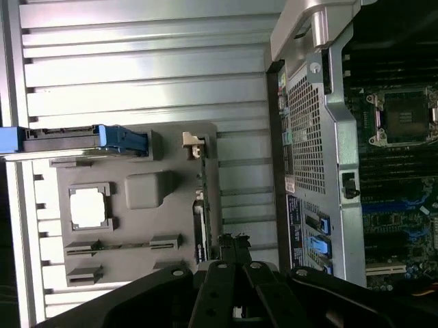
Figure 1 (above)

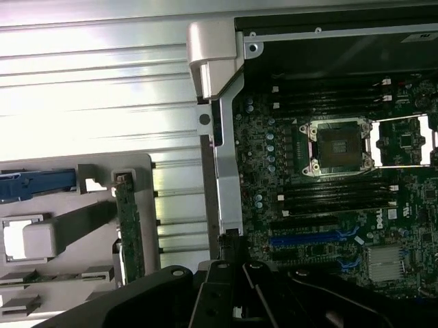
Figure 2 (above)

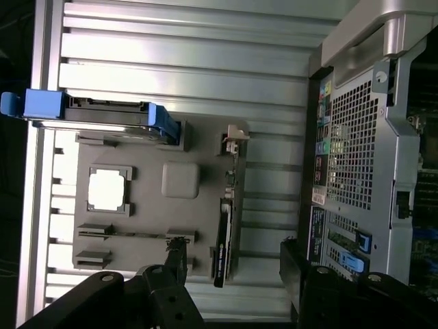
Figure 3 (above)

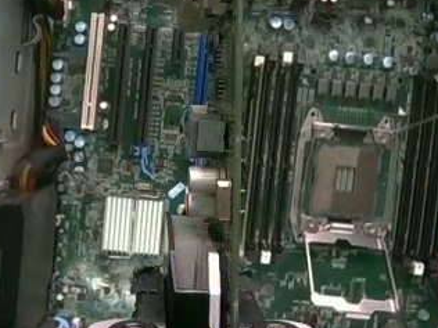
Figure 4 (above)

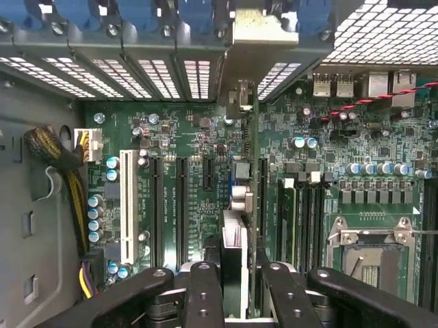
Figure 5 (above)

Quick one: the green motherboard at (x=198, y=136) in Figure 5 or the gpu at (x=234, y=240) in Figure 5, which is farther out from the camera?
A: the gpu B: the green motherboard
B: the green motherboard
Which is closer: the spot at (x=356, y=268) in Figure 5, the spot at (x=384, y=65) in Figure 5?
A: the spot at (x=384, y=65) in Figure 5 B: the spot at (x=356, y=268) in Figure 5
A: the spot at (x=384, y=65) in Figure 5
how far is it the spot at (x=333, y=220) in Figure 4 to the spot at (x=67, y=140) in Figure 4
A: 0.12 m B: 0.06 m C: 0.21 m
C: 0.21 m
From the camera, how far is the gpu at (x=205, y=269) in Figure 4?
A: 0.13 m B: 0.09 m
A: 0.13 m
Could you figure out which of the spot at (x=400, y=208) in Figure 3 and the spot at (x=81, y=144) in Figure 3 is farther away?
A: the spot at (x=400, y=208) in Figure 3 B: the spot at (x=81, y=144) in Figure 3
B: the spot at (x=81, y=144) in Figure 3
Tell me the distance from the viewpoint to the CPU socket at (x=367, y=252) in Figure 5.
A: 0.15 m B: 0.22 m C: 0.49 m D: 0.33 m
B: 0.22 m
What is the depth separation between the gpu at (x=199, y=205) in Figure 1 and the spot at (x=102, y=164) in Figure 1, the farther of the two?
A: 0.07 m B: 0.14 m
A: 0.07 m
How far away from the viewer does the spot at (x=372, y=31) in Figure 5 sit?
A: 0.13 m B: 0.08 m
A: 0.13 m
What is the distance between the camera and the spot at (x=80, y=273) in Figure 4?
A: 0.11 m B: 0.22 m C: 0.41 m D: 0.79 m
C: 0.41 m
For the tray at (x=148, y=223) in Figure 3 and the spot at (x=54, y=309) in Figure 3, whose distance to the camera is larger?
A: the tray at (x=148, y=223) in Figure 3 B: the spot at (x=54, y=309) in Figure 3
A: the tray at (x=148, y=223) in Figure 3
